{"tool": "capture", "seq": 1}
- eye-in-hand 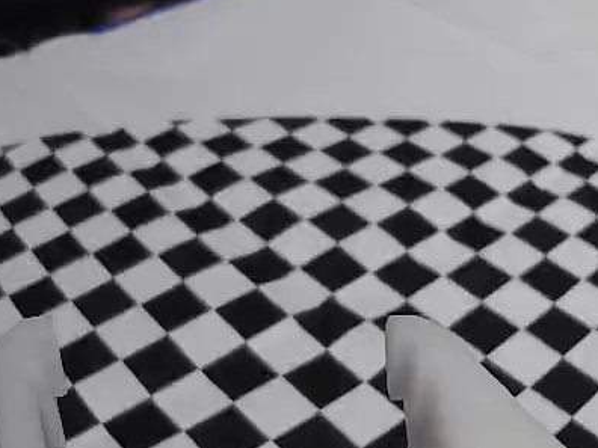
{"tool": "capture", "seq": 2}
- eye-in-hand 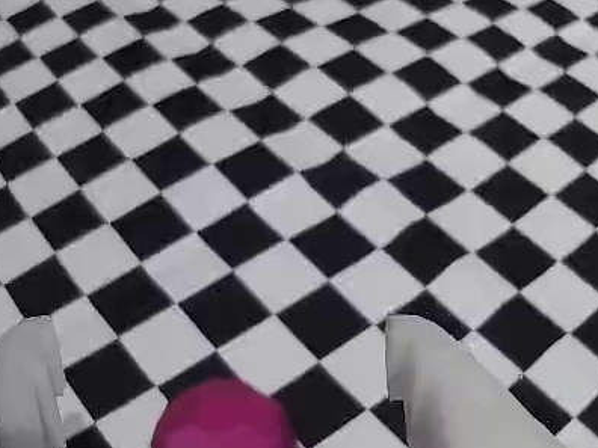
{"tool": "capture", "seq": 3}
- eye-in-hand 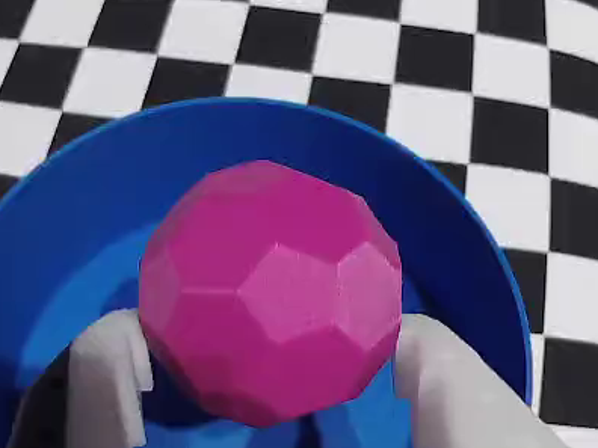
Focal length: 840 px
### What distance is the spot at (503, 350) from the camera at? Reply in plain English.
Around 5.5 inches.

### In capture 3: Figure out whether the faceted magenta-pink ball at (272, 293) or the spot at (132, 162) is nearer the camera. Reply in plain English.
I'd say the faceted magenta-pink ball at (272, 293).

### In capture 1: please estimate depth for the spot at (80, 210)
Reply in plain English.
It's about 14.3 inches away.

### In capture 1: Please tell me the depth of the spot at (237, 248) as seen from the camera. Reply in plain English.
Approximately 13.3 inches.

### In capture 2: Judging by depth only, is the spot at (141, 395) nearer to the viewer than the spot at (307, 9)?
Yes

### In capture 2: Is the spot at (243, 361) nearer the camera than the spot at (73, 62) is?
Yes

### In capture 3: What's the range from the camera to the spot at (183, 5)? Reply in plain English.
It's about 8.4 inches away.

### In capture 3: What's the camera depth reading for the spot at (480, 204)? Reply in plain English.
Around 7.3 inches.

